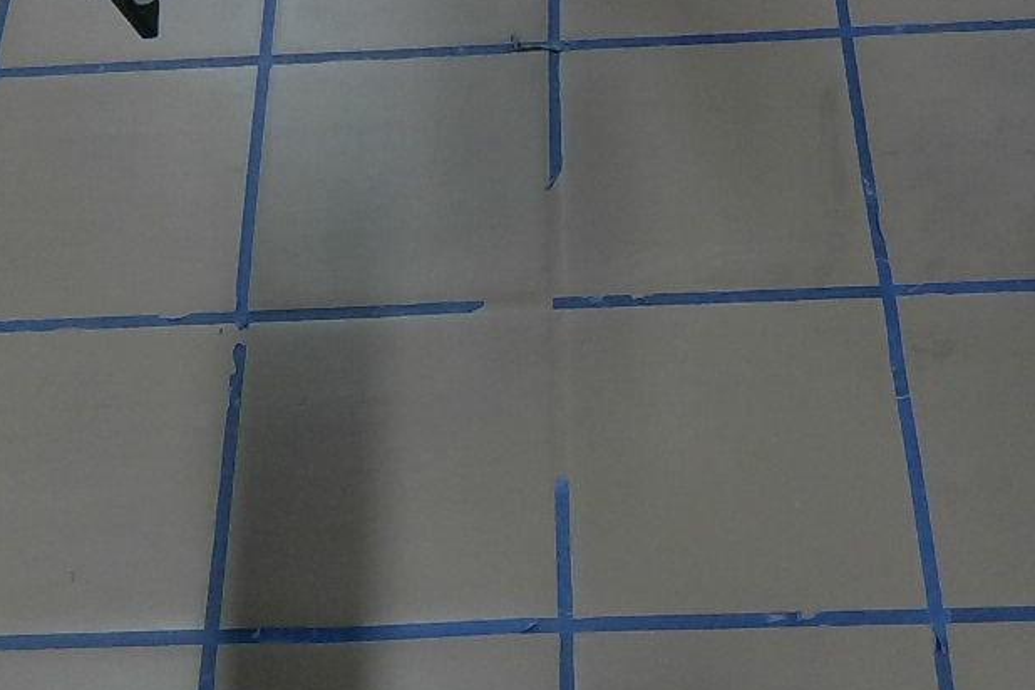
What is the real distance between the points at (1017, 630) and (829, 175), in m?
0.360
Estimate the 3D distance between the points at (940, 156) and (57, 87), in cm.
72.9
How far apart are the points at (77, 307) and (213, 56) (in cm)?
24.8
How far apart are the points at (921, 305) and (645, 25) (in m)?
0.327
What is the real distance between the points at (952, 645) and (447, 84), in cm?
57.6
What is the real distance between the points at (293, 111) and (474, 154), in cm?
15.9
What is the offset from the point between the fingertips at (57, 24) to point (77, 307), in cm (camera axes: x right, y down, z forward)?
-12.1, 13.3, 33.5
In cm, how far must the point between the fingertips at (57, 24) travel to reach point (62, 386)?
38.4
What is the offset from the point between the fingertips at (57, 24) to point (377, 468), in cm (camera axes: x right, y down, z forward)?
12.0, 24.9, 26.8
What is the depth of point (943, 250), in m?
0.884
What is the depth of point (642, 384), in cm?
85.4
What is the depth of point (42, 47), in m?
1.011
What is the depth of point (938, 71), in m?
0.949
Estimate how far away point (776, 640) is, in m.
0.771
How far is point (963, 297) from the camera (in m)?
0.867
